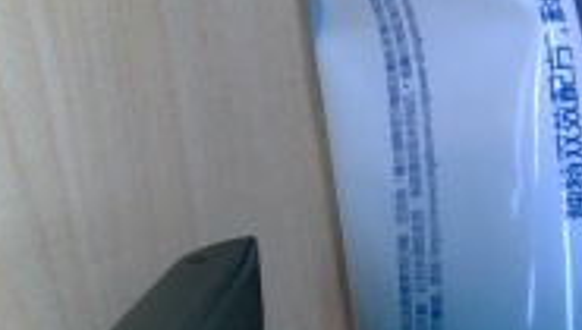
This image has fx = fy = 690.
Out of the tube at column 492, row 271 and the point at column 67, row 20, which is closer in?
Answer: tube at column 492, row 271
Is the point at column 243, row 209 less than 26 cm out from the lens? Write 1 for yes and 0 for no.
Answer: 1
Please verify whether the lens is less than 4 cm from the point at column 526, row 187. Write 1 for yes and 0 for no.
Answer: 0
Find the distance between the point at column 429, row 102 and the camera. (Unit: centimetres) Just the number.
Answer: 9.2
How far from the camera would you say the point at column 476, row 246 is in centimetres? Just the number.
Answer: 8.7
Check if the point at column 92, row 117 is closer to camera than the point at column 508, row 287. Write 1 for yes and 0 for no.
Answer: 0
